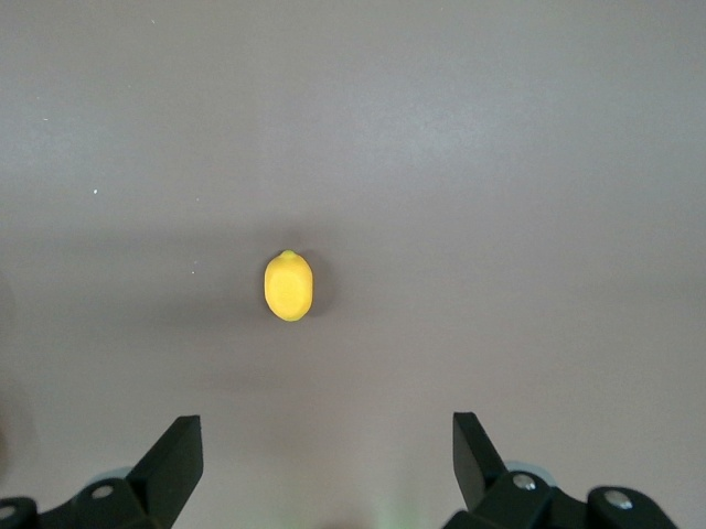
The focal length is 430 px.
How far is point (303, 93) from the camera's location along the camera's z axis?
52.1 centimetres

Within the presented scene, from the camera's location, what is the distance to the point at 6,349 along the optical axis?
591 mm

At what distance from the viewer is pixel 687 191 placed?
0.551m

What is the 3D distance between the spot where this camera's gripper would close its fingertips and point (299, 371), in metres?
0.453

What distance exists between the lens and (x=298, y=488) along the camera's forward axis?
0.645 meters

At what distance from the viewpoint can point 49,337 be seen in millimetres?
588

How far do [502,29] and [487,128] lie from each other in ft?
0.377

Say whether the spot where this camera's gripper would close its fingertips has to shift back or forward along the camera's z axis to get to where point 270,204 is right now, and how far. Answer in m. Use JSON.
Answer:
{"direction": "forward", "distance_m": 0.388}

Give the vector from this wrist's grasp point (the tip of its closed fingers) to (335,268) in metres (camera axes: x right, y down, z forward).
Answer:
(-0.016, -0.057, 0.407)

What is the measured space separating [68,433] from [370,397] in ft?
1.461

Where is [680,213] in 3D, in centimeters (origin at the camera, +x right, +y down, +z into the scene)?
(42.8, -7.0, 55.7)

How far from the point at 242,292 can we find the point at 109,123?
0.876 feet

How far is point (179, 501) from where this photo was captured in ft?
0.421

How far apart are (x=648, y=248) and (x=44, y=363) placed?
847 mm

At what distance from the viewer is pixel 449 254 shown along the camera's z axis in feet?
1.860

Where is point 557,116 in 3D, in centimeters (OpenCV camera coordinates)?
(25.2, -18.7, 52.9)

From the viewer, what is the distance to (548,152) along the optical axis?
21.21 inches

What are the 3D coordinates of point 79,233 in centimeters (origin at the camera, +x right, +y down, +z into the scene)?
(-36.3, -4.4, 55.6)

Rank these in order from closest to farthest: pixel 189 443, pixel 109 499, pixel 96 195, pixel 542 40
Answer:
pixel 109 499 < pixel 189 443 < pixel 542 40 < pixel 96 195

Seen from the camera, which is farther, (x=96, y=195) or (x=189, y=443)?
(x=96, y=195)

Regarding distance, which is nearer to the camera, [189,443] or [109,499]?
[109,499]

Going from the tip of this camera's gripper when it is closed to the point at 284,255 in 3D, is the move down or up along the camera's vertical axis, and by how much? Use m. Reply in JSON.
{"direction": "up", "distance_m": 0.074}

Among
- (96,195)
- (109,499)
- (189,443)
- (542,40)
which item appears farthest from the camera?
(96,195)

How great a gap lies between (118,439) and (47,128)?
43.9 centimetres

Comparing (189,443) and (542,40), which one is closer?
(189,443)

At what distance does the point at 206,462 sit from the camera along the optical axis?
63.3 centimetres

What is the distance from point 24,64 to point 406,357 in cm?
60.6
